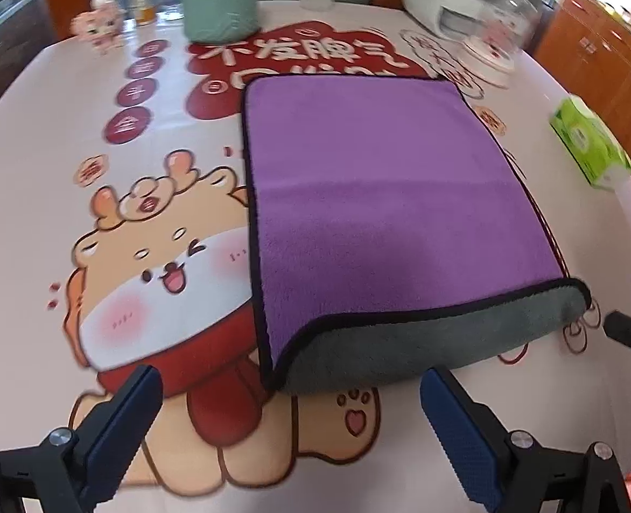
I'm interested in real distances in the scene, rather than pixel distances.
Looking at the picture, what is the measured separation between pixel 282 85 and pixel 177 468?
1.206 ft

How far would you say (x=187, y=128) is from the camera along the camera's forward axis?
0.965ft

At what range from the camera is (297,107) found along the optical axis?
0.316m

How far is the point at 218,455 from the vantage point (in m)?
0.166

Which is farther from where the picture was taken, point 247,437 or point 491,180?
point 491,180

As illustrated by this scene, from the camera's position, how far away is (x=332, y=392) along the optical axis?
0.187 m

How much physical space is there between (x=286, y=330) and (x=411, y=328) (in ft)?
0.266

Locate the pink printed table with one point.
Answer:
(0, 246)

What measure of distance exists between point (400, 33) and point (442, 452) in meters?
0.618

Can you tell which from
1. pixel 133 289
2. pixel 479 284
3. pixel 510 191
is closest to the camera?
pixel 133 289

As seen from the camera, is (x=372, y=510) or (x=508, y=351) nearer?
(x=372, y=510)

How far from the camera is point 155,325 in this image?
0.654 feet

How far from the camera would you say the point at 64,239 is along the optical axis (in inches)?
8.65

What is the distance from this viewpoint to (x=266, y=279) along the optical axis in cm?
22.1

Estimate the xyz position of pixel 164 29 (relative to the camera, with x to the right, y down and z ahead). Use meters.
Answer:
(-0.244, -0.393, 0.424)

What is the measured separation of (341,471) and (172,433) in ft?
0.350

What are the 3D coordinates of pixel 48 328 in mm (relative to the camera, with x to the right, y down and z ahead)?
(-198, 51, 183)

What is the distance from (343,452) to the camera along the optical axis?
6.94 inches
